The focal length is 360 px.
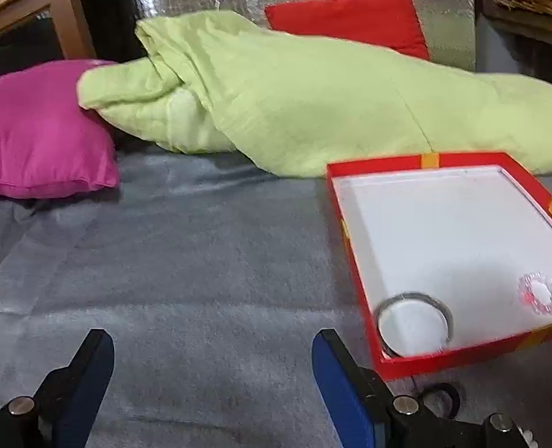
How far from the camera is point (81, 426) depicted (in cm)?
6.9

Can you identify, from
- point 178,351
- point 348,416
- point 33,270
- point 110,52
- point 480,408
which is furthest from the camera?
point 110,52

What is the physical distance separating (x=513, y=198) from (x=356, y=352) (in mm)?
295

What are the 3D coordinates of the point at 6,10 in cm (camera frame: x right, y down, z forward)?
(-64.6, -57.4, 58.9)

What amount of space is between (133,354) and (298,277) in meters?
0.16

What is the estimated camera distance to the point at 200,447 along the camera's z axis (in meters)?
0.19

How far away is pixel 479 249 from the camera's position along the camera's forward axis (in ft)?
1.02

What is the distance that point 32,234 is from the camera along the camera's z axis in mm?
434

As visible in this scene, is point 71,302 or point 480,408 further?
point 71,302

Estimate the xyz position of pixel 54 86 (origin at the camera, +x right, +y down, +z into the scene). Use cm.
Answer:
(-34.0, -22.7, 45.4)

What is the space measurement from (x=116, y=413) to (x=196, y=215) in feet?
0.84

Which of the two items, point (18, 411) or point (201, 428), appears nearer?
point (18, 411)

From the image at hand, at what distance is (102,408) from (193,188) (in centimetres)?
33.4

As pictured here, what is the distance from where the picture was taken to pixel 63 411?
63mm

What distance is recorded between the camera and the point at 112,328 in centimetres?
27.9

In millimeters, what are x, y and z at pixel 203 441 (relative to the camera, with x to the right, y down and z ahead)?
(-42, 141, 196)

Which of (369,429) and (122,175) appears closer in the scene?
(369,429)

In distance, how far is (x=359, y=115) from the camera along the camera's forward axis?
0.42m

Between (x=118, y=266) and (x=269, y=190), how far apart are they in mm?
205

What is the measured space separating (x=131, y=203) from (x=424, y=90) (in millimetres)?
437

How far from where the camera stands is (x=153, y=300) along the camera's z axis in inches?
12.08

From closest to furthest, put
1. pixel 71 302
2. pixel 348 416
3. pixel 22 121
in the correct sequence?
1. pixel 348 416
2. pixel 71 302
3. pixel 22 121

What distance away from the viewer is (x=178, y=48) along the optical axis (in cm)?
42.4
